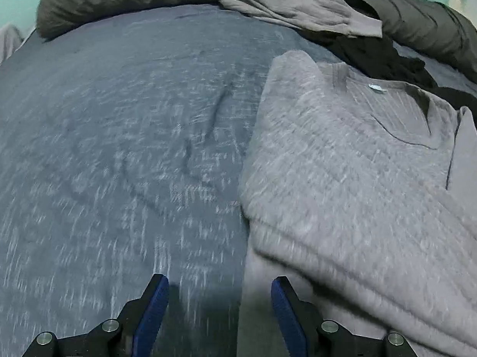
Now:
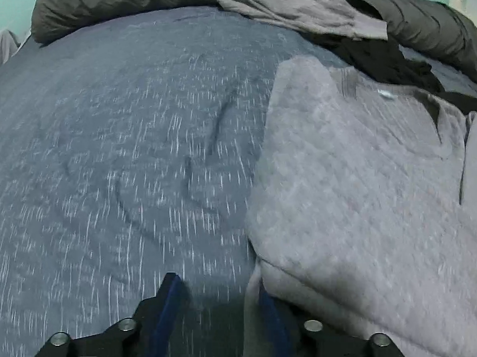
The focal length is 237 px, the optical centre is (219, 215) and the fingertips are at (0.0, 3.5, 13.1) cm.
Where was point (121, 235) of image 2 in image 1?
[126, 206]
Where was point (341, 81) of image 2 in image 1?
[332, 75]
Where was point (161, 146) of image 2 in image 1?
[163, 131]
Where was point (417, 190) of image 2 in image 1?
[398, 172]
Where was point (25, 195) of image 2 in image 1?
[35, 175]
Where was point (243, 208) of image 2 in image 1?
[236, 183]
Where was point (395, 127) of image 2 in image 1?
[384, 117]
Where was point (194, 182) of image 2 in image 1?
[193, 161]
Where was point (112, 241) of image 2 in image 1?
[118, 210]
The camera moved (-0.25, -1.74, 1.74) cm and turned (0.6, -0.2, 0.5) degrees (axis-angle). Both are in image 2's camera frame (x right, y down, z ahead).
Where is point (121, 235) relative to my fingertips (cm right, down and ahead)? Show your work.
In image 1: (126, 206)
Lens distortion: too large to triangulate
Depth: about 14.3 cm
Right of the camera: about -6.3 cm
Down from the camera: about 1.3 cm
From the fingertips = (right, down, depth) - fingertips = (-6.3, 1.3, 14.3) - (0.0, 3.5, 13.1) = (-6.3, -2.2, 1.2) cm
Between the fingers? no
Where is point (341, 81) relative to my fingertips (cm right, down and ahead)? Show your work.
In image 1: (332, 75)
Lens distortion: too large to triangulate
Depth: about 21.6 cm
Right of the camera: about 14.3 cm
Down from the camera: about -15.7 cm
From the fingertips = (right, down, depth) - fingertips = (14.3, -15.7, 21.6) - (0.0, 3.5, 13.1) = (14.3, -19.2, 8.5) cm
Between the fingers? no
